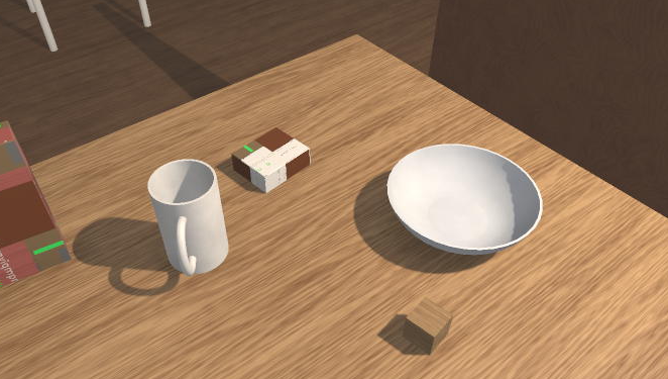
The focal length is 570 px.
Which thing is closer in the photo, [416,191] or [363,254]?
[363,254]

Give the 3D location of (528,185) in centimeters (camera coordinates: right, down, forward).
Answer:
(24.4, -0.5, 72.4)

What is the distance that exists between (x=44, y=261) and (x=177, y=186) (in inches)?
7.09

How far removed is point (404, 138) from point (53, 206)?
499mm

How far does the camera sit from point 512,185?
0.74 m

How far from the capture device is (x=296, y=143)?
0.80 metres

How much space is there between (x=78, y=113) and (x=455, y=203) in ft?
5.16

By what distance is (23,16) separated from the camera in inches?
94.76

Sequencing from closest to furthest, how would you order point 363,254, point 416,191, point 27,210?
point 27,210, point 363,254, point 416,191

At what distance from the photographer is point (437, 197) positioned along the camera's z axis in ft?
2.49

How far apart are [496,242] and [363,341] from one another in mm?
213

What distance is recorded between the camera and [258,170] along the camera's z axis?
2.473ft

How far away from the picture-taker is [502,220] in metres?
0.73

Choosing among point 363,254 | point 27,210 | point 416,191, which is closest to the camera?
point 27,210

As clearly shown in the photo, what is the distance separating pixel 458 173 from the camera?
2.543ft

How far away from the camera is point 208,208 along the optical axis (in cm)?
60.9

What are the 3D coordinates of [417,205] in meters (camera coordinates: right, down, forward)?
(0.109, 0.021, 0.745)

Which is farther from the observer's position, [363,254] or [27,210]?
[363,254]

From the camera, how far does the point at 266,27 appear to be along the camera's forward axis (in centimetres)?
235.7

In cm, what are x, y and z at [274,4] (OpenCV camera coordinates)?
(-25.9, -80.9, 251.0)

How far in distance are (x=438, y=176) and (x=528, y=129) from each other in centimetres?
48.4

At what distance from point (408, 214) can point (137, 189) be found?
14.39 inches
